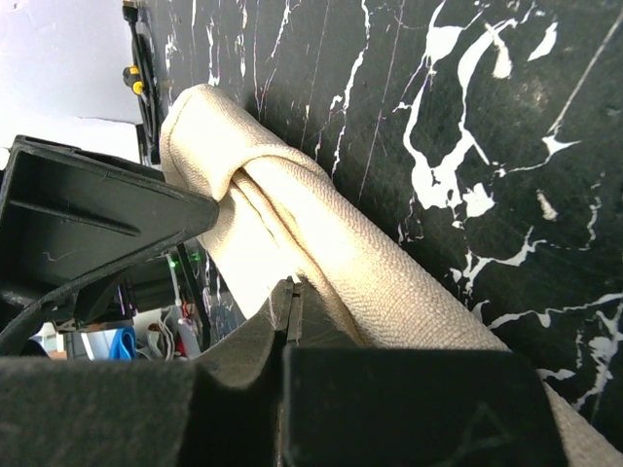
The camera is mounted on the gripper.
Estimate, in the real 3D scene, the distance from point (604, 245) to point (141, 237).
A. 16.8 centimetres
B. 4.6 centimetres
C. 8.8 centimetres
A

How far from the camera would you say point (42, 222) is?
A. 17.7 centimetres
B. 41.2 centimetres
C. 27.0 centimetres
A

Are the camera and point (604, 245) separated by more than 2.8 centimetres?
A. No
B. Yes
B

Quick one: point (186, 57) nearer the lens than point (404, 292)?
A. No
B. Yes
A

What is the distance between point (309, 221) and point (48, 160), measured point to point?
A. 5.9 centimetres
B. 11.8 centimetres
C. 3.0 centimetres
B

I want the one farther from the camera, point (309, 221) or point (141, 237).
A. point (141, 237)
B. point (309, 221)
A

